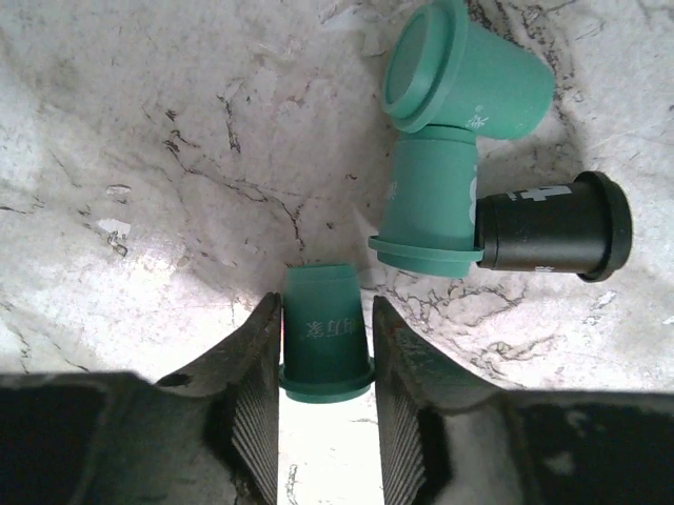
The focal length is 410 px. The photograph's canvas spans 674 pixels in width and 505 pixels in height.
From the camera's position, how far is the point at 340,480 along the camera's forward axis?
0.616 ft

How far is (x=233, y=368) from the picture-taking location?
0.083 m

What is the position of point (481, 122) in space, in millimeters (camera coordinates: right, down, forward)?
(42, -38, 117)

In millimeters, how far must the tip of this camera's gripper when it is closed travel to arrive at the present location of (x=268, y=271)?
23

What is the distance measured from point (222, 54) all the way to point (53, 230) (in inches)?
3.39

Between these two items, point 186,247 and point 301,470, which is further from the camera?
point 301,470

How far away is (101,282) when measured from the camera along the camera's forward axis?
152mm

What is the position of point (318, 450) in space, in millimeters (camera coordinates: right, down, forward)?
(-8, 87, 182)

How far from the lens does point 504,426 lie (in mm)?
37

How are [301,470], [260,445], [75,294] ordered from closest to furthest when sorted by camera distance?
1. [260,445]
2. [75,294]
3. [301,470]

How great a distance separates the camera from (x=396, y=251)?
0.121 m

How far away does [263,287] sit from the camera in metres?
0.156

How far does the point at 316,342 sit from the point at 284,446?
79 millimetres

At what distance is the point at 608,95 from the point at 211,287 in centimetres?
15.6

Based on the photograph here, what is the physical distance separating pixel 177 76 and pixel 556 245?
130 mm

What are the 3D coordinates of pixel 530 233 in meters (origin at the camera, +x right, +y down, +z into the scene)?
(0.060, -0.006, 0.127)

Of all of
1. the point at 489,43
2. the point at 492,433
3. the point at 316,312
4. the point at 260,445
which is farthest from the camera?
the point at 316,312

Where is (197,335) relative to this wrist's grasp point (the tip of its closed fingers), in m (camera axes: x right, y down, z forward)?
(-0.048, 0.014, 0.011)

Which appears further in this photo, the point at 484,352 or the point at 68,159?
the point at 484,352

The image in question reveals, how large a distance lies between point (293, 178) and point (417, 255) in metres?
0.053

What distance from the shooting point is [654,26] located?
0.439 ft

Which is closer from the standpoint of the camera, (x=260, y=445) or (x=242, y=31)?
(x=260, y=445)

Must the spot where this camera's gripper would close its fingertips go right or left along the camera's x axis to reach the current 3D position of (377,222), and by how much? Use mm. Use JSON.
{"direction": "right", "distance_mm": 21}

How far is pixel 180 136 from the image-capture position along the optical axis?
137 millimetres

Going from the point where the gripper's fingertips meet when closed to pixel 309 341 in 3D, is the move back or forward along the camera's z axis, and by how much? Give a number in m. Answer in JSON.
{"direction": "back", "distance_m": 0.021}

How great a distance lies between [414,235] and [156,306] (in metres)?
0.101

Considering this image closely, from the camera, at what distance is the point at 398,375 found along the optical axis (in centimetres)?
8.1
